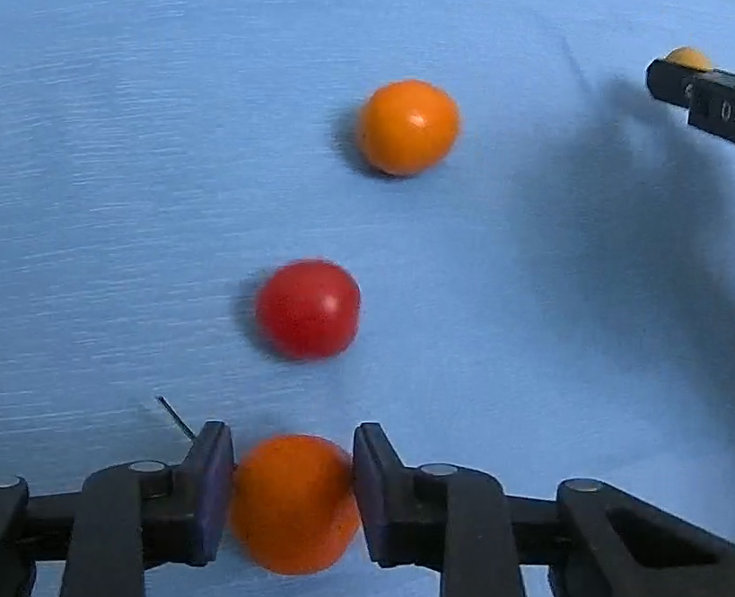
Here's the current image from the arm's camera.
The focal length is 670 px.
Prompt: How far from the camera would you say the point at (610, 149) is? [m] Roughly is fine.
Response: Roughly 0.28 metres

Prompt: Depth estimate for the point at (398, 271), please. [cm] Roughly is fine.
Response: Roughly 23 centimetres

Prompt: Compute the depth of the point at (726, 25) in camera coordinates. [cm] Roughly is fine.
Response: Roughly 36 centimetres

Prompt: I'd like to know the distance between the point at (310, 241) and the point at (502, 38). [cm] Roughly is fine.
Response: Roughly 15 centimetres

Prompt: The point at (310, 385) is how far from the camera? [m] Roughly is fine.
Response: Roughly 0.20 metres

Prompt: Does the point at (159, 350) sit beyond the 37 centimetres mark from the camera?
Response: No

